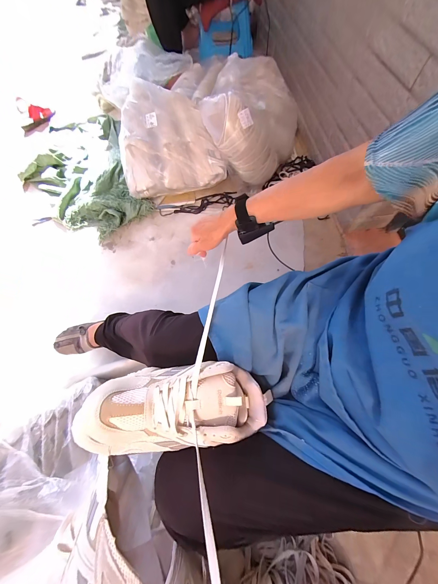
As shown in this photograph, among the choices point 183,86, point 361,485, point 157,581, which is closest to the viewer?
point 361,485

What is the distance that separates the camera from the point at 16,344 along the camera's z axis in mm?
821

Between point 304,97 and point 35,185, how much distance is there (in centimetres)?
130.7

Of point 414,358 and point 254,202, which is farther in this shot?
point 254,202

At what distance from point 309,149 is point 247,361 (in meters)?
1.101

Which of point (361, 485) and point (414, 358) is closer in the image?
point (414, 358)

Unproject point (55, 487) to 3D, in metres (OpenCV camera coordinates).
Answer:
(-0.289, 0.345, 0.419)

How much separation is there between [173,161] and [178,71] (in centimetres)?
56.2

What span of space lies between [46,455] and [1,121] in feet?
6.998

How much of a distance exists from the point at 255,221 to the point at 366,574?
786mm

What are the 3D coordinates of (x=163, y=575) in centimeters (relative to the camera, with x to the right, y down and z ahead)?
(-8.4, 43.0, 36.1)

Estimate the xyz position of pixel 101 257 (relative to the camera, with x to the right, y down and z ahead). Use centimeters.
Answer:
(-46.6, -13.6, 94.0)

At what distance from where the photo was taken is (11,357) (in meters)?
0.786

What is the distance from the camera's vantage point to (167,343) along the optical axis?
0.360 m

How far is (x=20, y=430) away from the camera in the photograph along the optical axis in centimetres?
48.8

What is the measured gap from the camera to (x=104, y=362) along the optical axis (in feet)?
2.406

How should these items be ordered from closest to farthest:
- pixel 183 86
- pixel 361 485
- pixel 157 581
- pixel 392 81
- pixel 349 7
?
pixel 361 485 → pixel 157 581 → pixel 392 81 → pixel 349 7 → pixel 183 86

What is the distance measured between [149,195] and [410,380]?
1033 millimetres

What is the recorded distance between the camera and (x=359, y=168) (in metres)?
0.300

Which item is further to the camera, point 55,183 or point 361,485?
point 55,183

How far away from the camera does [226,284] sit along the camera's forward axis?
86.7cm

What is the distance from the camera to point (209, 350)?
361 millimetres

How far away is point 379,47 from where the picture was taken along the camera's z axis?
2.016ft
